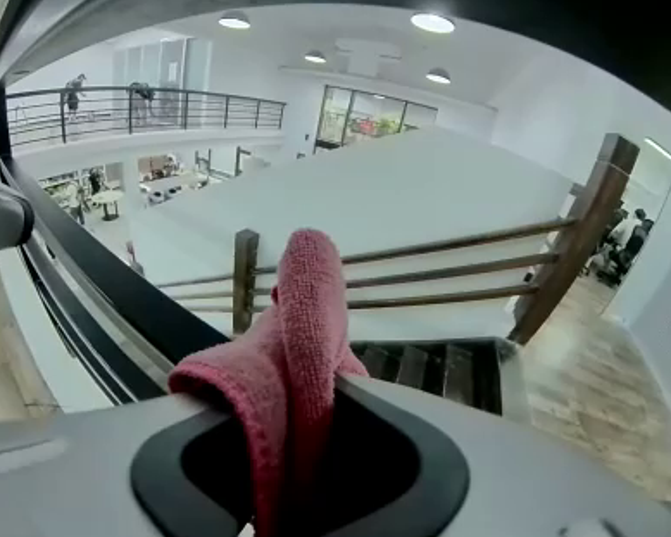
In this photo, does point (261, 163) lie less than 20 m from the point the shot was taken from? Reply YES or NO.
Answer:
YES.
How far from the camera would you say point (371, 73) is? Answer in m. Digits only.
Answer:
4.61
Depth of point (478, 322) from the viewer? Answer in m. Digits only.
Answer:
1.43
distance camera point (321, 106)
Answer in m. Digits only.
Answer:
6.57
